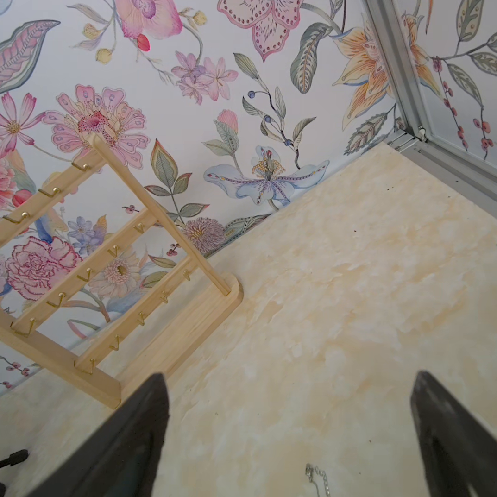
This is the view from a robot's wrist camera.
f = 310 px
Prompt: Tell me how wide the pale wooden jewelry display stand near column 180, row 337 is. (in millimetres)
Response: 269 mm

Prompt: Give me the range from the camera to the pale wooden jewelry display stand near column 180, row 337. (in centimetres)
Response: 47.4 cm

